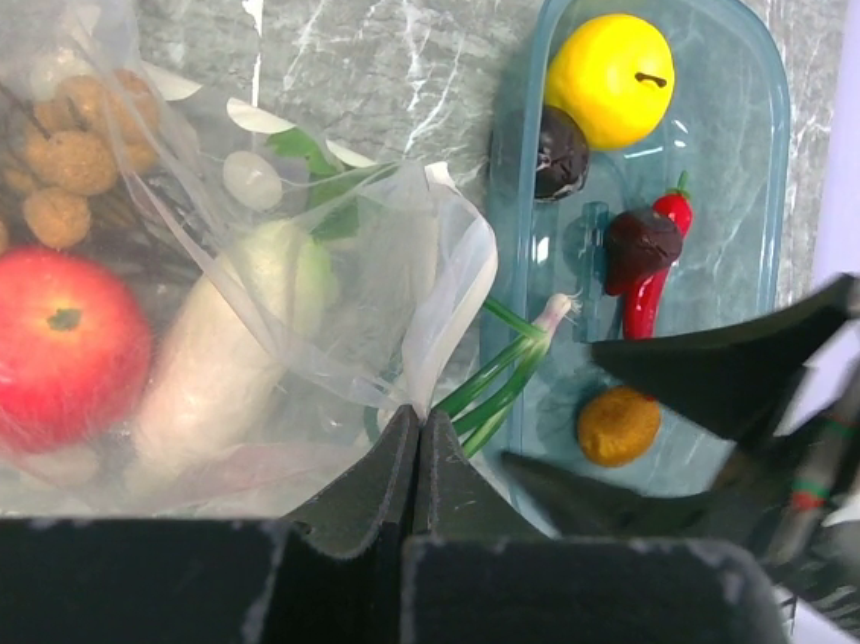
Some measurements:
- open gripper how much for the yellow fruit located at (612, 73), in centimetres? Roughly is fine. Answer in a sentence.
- The yellow fruit located at (612, 73) measures 8 cm across.
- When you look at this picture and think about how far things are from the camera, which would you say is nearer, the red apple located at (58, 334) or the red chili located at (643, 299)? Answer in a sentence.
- Between the red apple located at (58, 334) and the red chili located at (643, 299), the one more in the foreground is the red apple.
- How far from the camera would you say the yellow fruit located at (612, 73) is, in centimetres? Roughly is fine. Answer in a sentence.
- From the lens, the yellow fruit located at (612, 73) is about 35 cm away.
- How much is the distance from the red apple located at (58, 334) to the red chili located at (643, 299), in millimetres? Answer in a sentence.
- The distance separating the red apple located at (58, 334) and the red chili located at (643, 299) is roughly 379 mm.
